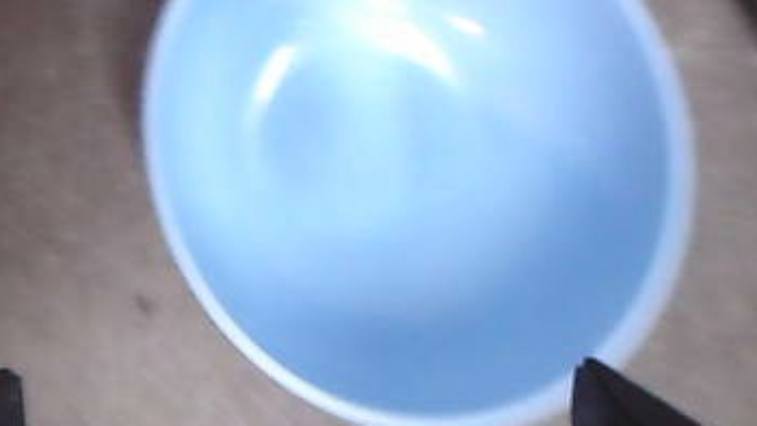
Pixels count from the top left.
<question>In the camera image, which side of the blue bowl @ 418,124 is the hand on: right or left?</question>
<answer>left</answer>
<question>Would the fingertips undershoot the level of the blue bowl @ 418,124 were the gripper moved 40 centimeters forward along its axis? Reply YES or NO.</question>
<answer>NO</answer>
